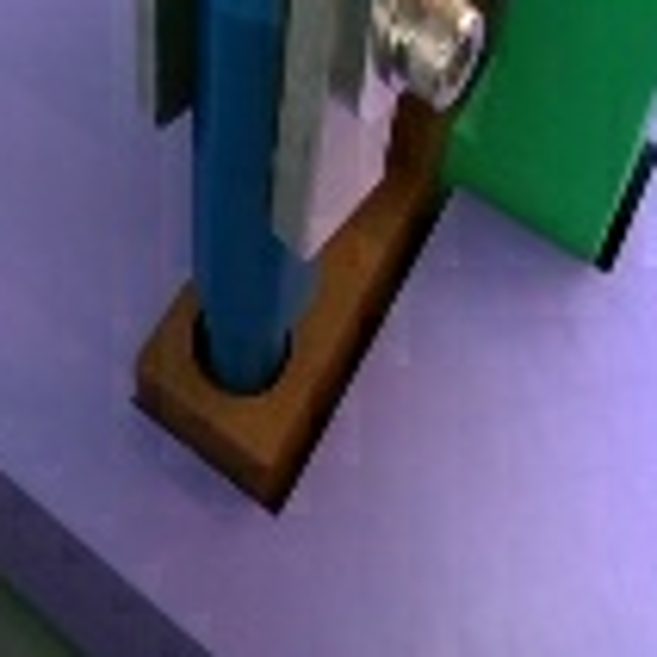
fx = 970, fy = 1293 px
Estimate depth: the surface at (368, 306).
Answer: 199 millimeters.
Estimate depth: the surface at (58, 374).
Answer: 187 millimeters.
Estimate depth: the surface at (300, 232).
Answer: 138 millimeters.
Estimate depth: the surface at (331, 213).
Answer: 140 millimeters.
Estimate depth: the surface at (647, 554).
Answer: 183 millimeters.
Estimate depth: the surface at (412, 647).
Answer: 170 millimeters.
